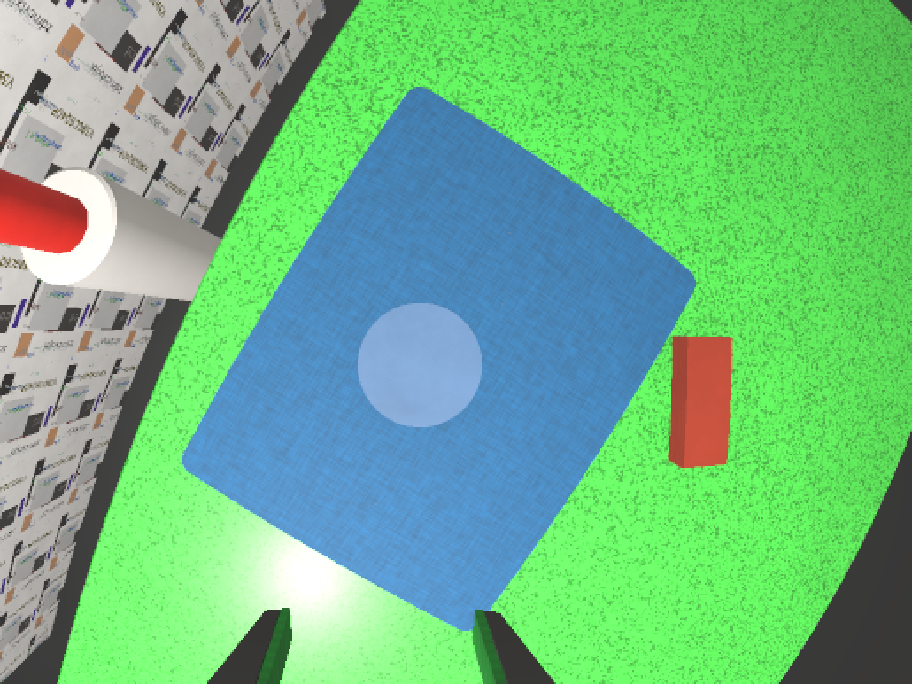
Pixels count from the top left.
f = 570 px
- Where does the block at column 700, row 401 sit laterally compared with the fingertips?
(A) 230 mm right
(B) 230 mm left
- A
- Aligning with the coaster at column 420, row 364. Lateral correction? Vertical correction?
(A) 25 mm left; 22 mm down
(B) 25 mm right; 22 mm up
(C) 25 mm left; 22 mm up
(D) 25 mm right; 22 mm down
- B
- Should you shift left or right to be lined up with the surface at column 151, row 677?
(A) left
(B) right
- A
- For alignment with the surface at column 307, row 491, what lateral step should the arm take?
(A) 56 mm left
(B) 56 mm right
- A
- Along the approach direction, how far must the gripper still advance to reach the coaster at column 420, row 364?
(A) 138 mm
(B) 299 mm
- B
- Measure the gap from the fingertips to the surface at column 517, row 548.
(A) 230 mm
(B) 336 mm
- B
